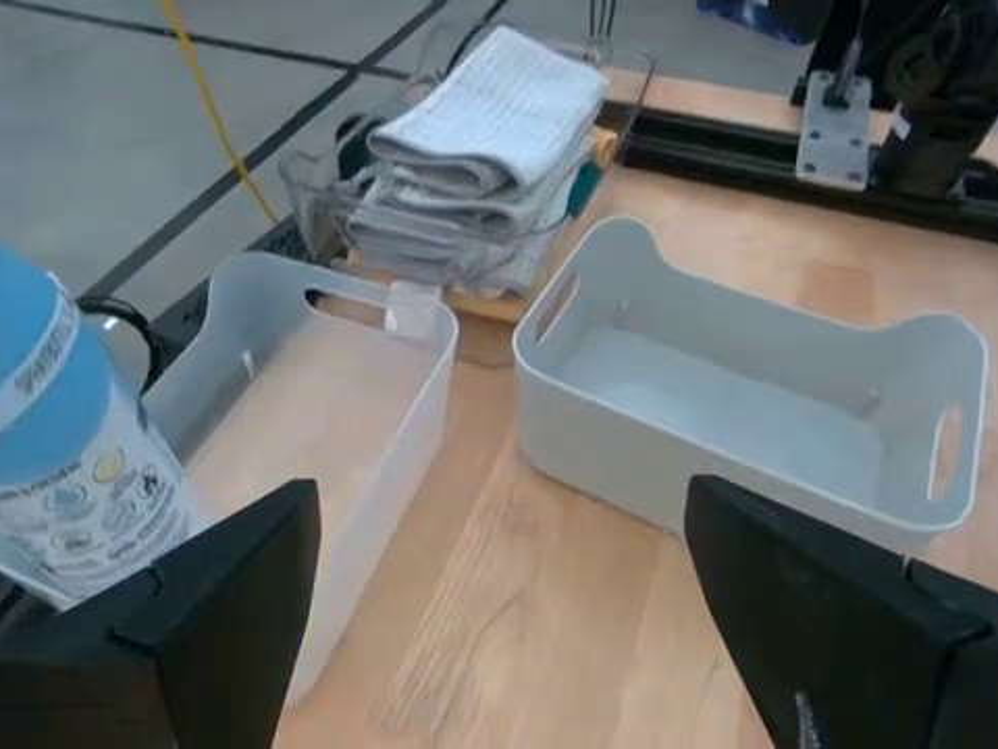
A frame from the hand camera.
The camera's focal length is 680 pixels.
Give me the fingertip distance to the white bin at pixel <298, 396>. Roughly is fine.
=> 30 cm
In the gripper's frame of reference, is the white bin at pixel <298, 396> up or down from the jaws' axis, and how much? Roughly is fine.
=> down by 9 cm
